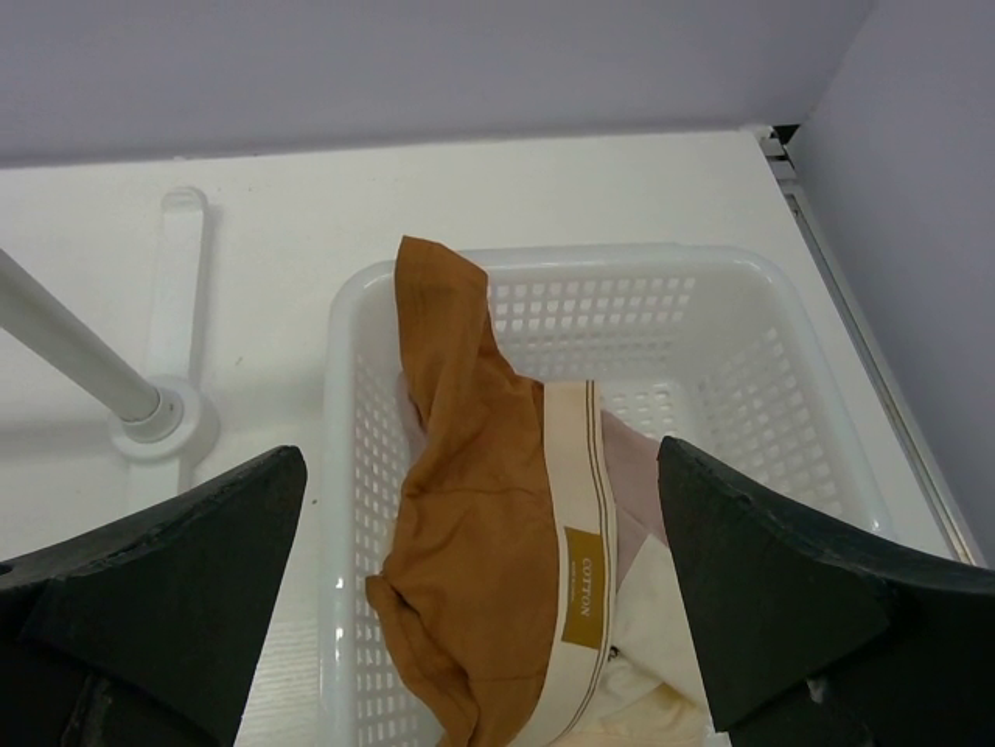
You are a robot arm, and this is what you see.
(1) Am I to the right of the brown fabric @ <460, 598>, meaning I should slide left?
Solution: Yes
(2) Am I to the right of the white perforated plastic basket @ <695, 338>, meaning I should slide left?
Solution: No
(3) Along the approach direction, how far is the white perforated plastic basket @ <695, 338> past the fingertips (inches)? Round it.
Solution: It's 8 in.
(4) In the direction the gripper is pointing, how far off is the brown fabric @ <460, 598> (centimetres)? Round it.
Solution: The brown fabric @ <460, 598> is 2 cm ahead.
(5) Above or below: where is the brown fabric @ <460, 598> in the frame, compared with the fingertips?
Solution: The brown fabric @ <460, 598> appears below the fingertips in the frame.
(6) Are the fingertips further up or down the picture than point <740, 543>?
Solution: The fingertips are further up in the picture.
